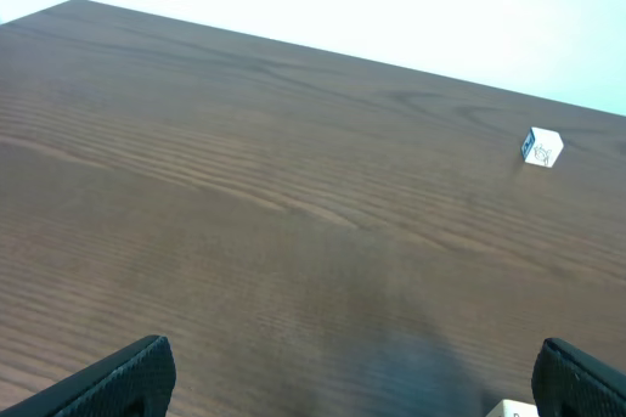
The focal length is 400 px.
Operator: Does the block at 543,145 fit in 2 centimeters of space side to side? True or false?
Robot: False
